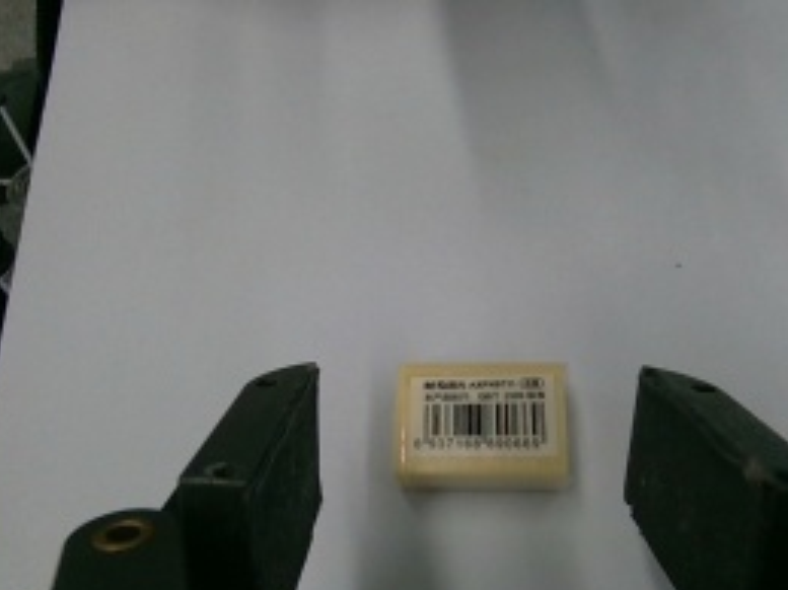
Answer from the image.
Operator: What would you say the width of the cream eraser at <479, 433> is?
Robot: 31 mm.
Operator: How much distance separates the camera from the cream eraser at <479, 433>?
Robot: 124 mm.
